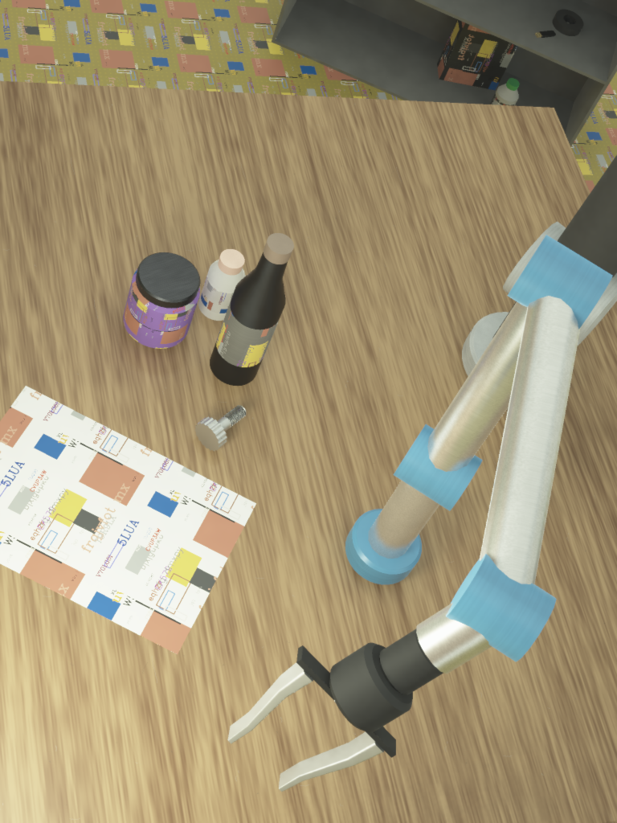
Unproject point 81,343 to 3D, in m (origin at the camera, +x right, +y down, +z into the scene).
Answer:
(-0.270, -0.081, 1.525)

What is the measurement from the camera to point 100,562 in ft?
4.513

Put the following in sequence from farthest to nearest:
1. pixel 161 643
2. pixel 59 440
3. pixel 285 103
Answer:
pixel 285 103, pixel 59 440, pixel 161 643

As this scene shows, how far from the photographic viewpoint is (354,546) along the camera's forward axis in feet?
4.710

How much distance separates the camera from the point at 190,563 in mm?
1404

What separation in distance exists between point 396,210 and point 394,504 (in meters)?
0.569

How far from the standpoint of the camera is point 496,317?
5.520 feet

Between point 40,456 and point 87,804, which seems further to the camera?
point 40,456

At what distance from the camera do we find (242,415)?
4.933ft

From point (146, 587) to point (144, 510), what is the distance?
0.094 metres

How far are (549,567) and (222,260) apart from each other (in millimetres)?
536

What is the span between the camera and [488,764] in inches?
53.89

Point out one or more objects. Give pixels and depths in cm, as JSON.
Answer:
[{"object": "bolt", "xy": [217, 429], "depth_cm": 146.6}]

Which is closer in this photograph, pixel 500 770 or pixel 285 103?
pixel 500 770

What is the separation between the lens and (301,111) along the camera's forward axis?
6.069ft

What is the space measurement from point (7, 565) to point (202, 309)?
423 millimetres

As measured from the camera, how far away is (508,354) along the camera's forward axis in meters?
1.176

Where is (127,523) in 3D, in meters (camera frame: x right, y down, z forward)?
(-0.199, 0.123, 1.410)
